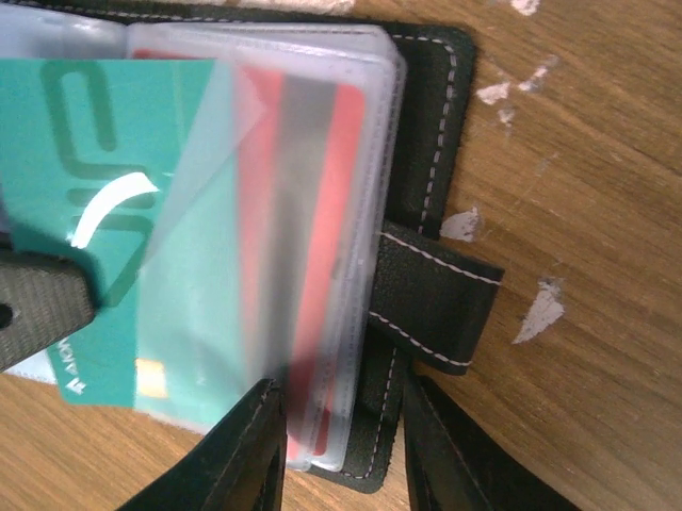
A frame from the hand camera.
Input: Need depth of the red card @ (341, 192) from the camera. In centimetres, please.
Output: 7.6
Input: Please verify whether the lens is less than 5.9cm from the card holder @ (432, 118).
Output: No
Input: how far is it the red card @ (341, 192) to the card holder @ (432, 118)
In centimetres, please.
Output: 2.3
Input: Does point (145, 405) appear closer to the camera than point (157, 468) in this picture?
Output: Yes
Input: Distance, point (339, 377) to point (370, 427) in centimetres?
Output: 1.7
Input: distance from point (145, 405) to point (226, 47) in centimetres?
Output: 8.5
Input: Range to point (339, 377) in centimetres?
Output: 8.9
